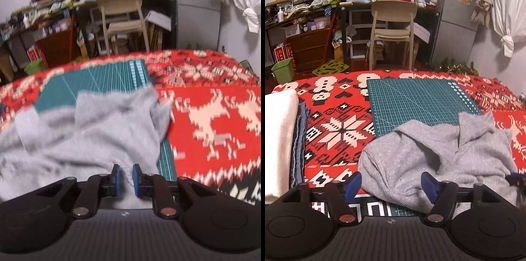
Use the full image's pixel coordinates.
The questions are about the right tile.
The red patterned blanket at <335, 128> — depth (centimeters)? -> 28.2 cm
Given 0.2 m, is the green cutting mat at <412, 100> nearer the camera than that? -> Nope
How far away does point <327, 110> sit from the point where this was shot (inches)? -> 12.4 in
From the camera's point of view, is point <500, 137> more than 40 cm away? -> Nope
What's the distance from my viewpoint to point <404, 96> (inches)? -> 14.6 in
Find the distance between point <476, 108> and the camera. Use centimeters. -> 37.9 cm
